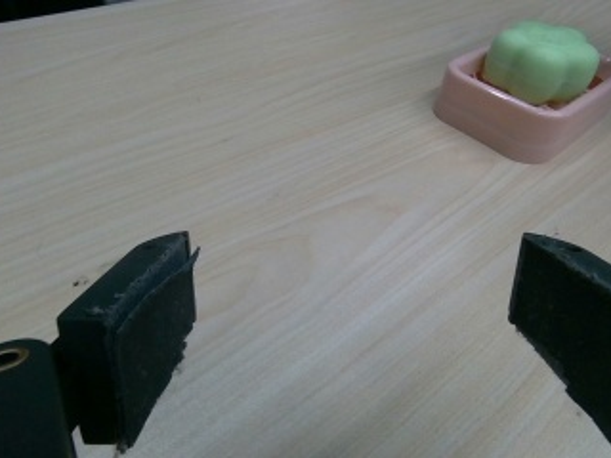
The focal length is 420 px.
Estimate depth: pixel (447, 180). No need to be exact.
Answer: 243 millimetres.
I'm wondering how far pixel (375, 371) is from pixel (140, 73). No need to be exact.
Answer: 270 millimetres.
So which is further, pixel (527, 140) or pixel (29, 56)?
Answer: Pixel (29, 56).
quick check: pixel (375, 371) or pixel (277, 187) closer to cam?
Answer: Pixel (375, 371).
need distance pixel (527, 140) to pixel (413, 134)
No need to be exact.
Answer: 69 millimetres.
